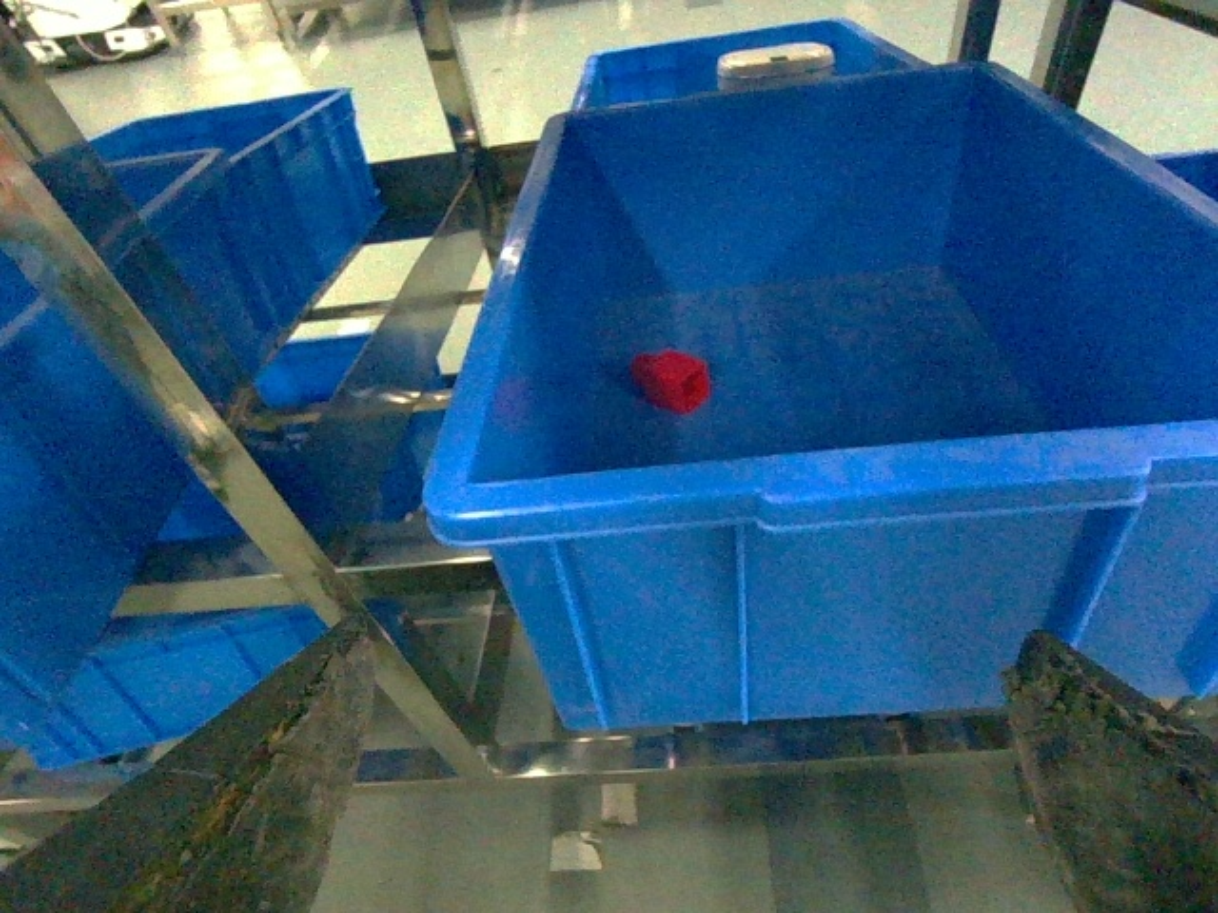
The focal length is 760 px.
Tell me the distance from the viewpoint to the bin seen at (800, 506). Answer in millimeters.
241 millimeters

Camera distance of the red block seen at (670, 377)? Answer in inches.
22.0 inches

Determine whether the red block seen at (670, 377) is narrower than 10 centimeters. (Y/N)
Y

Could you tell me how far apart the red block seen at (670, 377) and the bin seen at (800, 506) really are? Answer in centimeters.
32.9 centimeters

